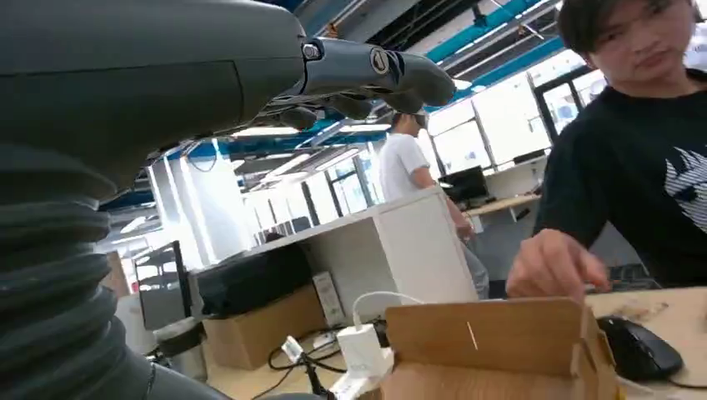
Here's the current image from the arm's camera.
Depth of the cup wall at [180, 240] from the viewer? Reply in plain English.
I can't see the cup wall here.
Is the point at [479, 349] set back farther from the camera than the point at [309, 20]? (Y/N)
N
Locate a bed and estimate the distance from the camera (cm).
I don't see any bed in this image.
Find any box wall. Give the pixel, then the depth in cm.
[492, 346], 31 cm
